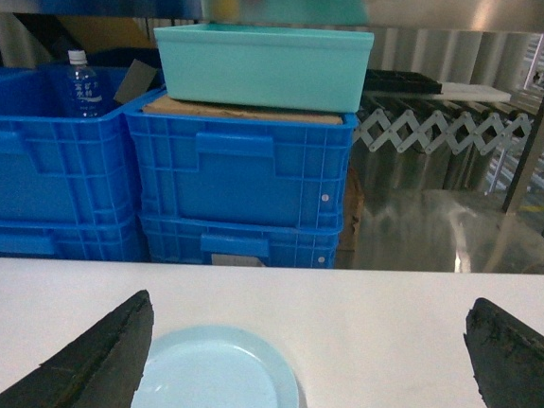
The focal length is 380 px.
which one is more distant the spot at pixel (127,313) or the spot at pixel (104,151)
The spot at pixel (104,151).

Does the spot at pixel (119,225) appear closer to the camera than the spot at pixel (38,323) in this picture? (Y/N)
N.

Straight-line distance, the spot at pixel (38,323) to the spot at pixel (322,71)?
Approx. 48.8 centimeters.

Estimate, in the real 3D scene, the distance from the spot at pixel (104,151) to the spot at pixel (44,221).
Approx. 15.1 centimeters.

